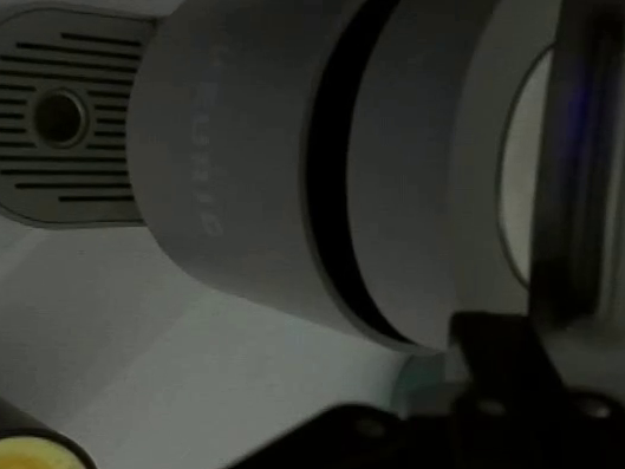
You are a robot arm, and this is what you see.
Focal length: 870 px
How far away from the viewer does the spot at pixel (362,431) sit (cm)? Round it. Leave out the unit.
12
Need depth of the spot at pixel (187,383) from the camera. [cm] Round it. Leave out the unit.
53
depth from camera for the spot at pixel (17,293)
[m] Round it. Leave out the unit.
0.46
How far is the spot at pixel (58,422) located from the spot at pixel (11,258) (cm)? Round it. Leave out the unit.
10
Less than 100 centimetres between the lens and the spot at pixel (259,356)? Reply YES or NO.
YES.
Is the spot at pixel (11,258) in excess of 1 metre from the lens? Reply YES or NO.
NO.
